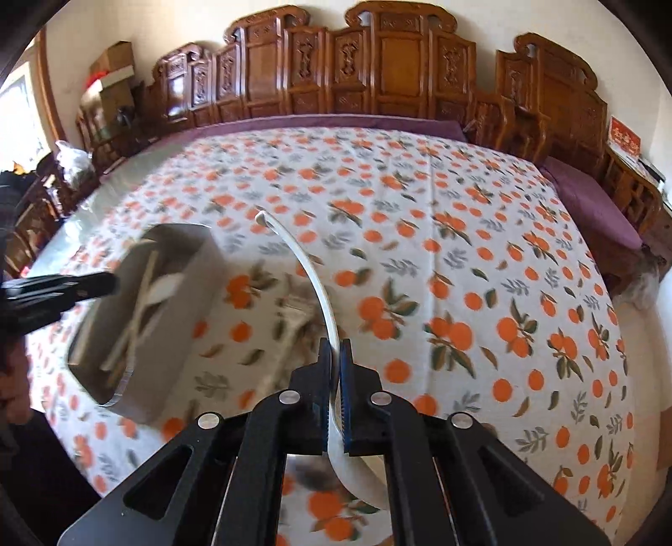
### What's the distance to the spot at pixel column 152, row 280 from the camera position? In metres, please. Leave out the unit.
0.249

### Give me the depth of the spot at pixel column 220, row 151. In metres, please. Leave out the unit.
0.542

### The spot at pixel column 240, row 110 is how far from the camera? In metres, please. Leave out the unit.
1.152

### whats closer to the camera the spot at pixel column 219, row 291 or the spot at pixel column 414, row 201
spot at pixel column 219, row 291

### depth of the spot at pixel column 352, row 223
In metres, please. Leave out the unit.
0.312

### What is the distance between the camera and the spot at pixel column 387, row 195? In metres, please. Leave out the unit.
0.350

